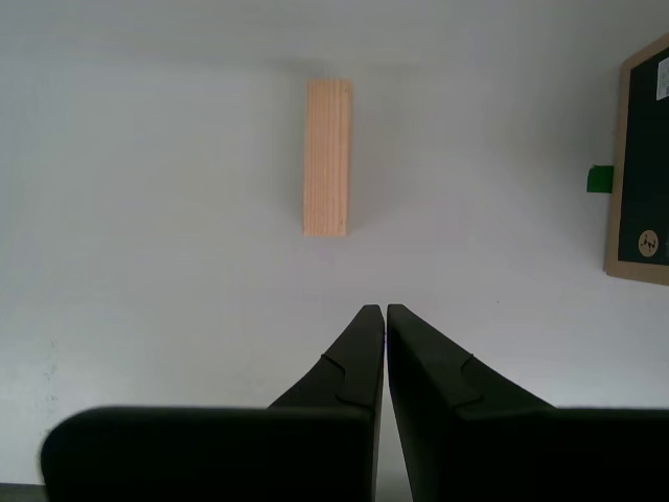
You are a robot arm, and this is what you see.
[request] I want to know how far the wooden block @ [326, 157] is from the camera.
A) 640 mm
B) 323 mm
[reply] B
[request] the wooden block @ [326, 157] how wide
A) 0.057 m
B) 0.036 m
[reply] B
